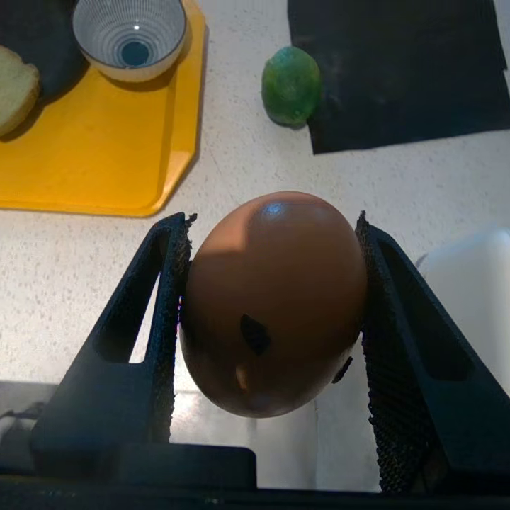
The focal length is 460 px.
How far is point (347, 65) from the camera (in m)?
0.516
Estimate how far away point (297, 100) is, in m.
0.452
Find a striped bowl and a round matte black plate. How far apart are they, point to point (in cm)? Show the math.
Striped bowl: pixel (128, 30), depth ≈ 49.6 cm
Round matte black plate: pixel (27, 25), depth ≈ 50.1 cm
Offset across the image ≈ 11.4 cm
Depth offset = 50.1 − 49.6 = 0.5 cm
Total distance = √(offset across the image² + depth offset²) = √(11.4² + 0.5²) = 11.4 cm
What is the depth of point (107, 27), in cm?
48.5
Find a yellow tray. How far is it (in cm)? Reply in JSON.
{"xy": [100, 158], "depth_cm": 47.8}
